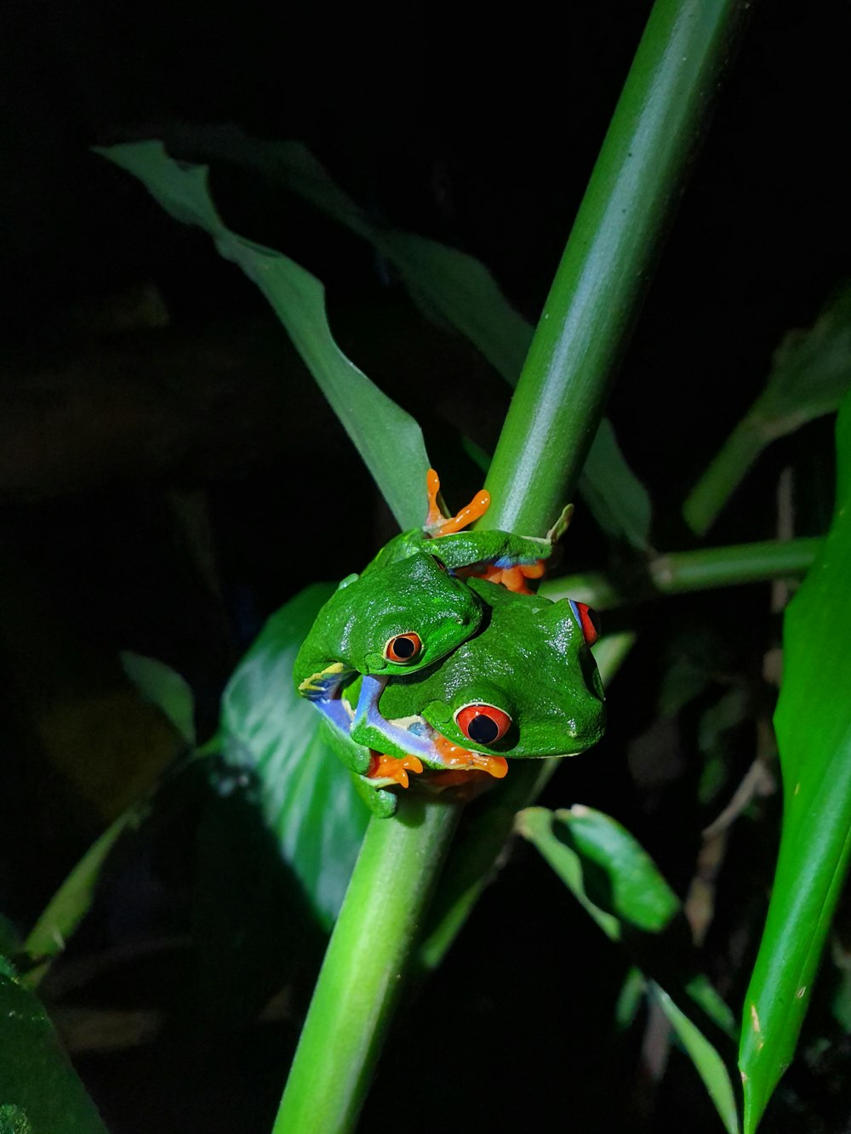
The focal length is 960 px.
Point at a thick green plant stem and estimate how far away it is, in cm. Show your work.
Position in the image: (693, 572)
Endpoints: (540, 592), (815, 551)
Apparent size = sqrt((815 - 540)**2 + (592 - 551)**2) = 278 px
Real size ~ 4.3 cm
Distance from the camera = focal length * real size / apparent size = 960 * 4.3 / 278 = 14.8 cm
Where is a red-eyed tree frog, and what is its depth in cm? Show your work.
Position in the image: (480, 701)
Endpoints: (346, 765), (594, 640)
Apparent size = sqrt((594 - 346)**2 + (765 - 640)**2) = 278 px
Real size ~ 4.0 cm
Distance from the camera = focal length * real size / apparent size = 960 * 4.0 / 278 = 13.8 cm
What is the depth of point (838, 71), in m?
0.20
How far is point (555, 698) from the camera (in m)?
0.14
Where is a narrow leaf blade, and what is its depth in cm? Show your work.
Position in the image: (441, 296)
Endpoints: (202, 126), (648, 497)
Apparent size = sqrt((648 - 202)**2 + (497 - 126)**2) = 580 px
Real size ~ 9.8 cm
Distance from the camera = focal length * real size / apparent size = 960 * 9.8 / 580 = 16.2 cm
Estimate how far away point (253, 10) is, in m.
0.20
